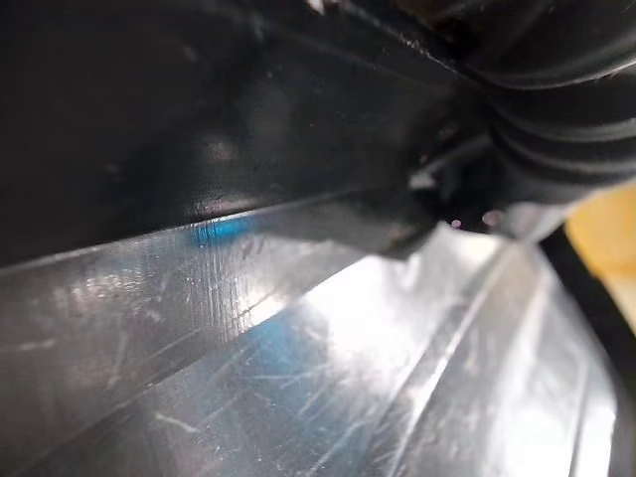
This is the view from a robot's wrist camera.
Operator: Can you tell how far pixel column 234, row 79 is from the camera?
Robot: 3.6 in
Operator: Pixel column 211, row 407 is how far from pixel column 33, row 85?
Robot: 3.7 in
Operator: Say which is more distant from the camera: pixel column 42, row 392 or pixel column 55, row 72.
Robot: Pixel column 42, row 392
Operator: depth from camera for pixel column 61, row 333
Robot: 5.1 in
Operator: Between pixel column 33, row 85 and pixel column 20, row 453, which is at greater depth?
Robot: Pixel column 20, row 453
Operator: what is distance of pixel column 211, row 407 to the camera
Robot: 3.6 in
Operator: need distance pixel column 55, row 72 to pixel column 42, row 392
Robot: 4.1 in
